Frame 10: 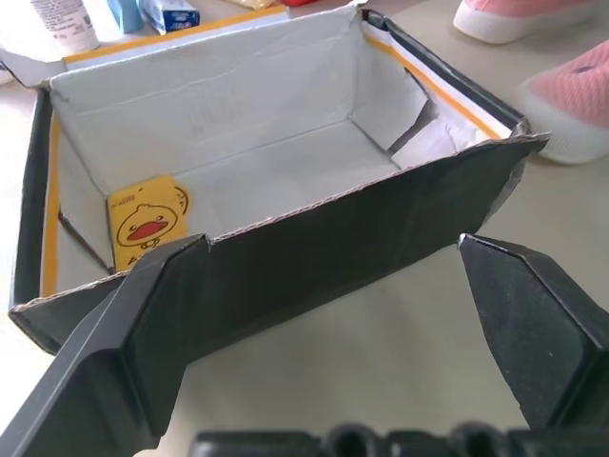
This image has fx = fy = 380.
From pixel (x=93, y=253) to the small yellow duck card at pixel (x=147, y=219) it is 0.05 m.
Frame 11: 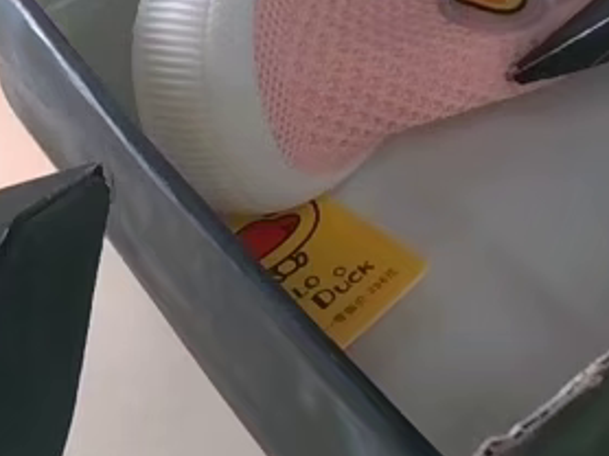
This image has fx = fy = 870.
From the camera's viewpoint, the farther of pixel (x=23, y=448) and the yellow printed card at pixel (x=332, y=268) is the yellow printed card at pixel (x=332, y=268).
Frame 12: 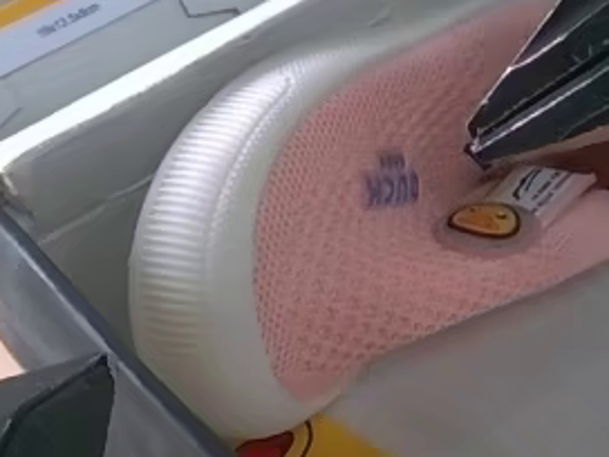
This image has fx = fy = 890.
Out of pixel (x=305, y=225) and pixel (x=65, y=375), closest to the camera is pixel (x=65, y=375).
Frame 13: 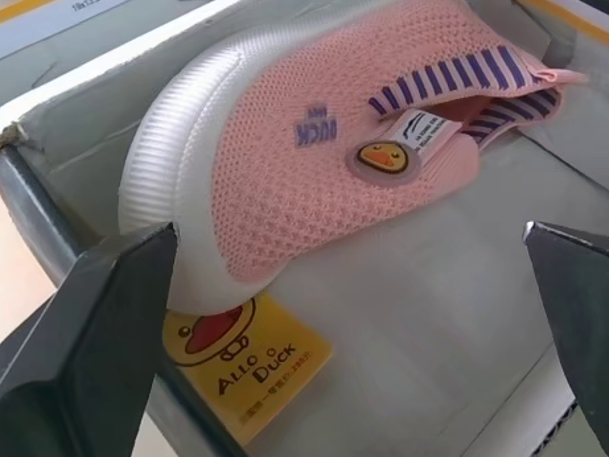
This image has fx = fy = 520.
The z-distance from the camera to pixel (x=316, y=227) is 0.15 m.
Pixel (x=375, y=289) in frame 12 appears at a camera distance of 0.19 m.
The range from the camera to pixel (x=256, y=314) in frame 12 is 0.17 m.
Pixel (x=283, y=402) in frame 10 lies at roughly 0.15 m from the camera.
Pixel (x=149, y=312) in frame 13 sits 0.09 m from the camera.
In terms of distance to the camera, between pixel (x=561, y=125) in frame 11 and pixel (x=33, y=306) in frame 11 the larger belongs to pixel (x=561, y=125) in frame 11.
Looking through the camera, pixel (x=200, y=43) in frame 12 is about 0.21 m away.
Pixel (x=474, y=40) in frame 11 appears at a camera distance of 0.19 m.
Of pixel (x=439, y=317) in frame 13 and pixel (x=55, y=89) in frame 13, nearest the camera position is pixel (x=55, y=89) in frame 13.
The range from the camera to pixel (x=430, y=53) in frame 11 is 0.19 m.
